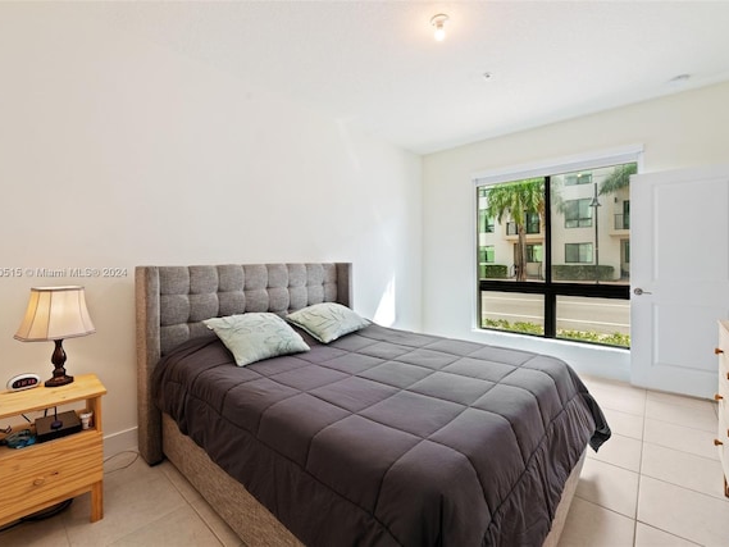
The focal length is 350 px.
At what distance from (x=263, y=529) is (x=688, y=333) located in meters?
3.63

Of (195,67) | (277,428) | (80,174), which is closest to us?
(277,428)

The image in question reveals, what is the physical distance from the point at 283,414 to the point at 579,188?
3868 mm

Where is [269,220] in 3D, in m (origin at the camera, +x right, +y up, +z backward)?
(-0.83, 0.46, -3.12)

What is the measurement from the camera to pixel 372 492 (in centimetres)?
103

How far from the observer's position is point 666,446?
2.27 metres

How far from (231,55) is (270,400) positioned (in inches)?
95.0

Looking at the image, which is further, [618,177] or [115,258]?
[618,177]

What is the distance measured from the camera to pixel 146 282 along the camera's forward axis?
2.21 meters

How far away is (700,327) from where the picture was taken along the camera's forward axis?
2.95m

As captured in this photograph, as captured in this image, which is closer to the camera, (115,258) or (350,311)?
(115,258)

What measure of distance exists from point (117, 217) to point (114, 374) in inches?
39.8

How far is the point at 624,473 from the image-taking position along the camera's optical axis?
79.5 inches

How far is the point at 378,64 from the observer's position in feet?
8.72

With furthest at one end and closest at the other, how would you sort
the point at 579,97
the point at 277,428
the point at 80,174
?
the point at 579,97 → the point at 80,174 → the point at 277,428

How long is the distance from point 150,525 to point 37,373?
1.09m

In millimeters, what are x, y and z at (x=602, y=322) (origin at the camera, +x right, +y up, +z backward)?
(2575, -526, -3741)

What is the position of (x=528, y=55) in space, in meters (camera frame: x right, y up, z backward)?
(1.19, 1.58, -2.52)

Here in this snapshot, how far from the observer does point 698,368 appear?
2954 mm

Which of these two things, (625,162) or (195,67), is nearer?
(195,67)

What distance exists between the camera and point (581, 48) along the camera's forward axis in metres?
2.42

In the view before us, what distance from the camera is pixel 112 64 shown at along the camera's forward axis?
228 cm

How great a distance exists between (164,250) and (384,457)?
7.10 feet
